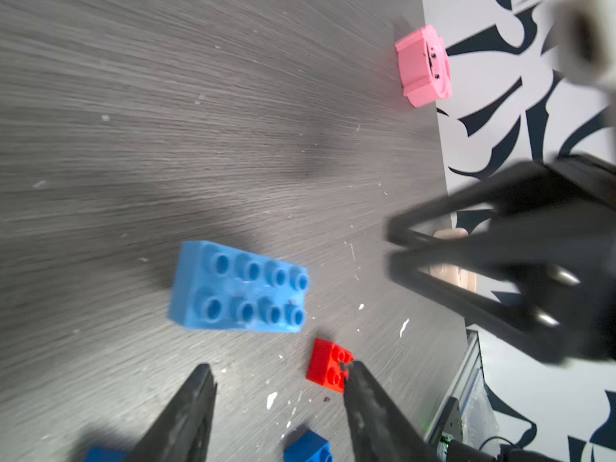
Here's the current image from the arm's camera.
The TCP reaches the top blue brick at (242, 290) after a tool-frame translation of 1 inch to the left, 1 inch up and 1 inch forward.
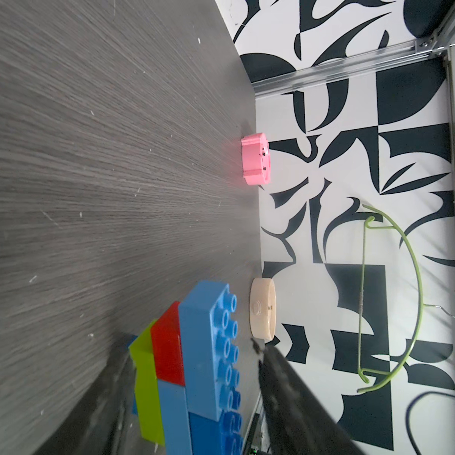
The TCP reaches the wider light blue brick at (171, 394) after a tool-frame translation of 0 inches to the left, 2 inches down and 1 inch forward.
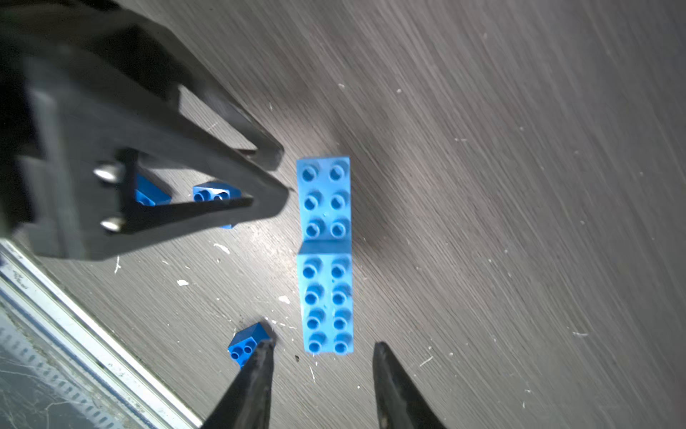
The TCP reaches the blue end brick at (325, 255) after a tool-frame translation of 0 inches to the left, 0 inches up and 2 inches forward.
